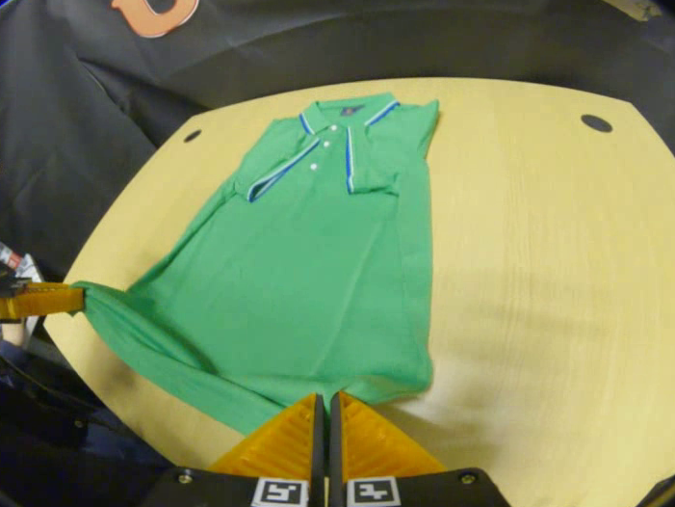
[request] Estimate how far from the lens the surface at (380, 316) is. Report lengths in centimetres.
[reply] Close to 25.3 centimetres.
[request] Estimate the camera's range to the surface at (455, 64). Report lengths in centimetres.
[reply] It's 46.5 centimetres away.
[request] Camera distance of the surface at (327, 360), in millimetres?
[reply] It's about 243 millimetres away.
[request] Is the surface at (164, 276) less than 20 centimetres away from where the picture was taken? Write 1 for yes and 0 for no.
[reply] 0
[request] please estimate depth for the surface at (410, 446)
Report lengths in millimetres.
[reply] The camera is 86 millimetres from the surface at (410, 446).
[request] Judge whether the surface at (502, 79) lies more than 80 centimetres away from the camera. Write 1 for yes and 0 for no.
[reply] 0
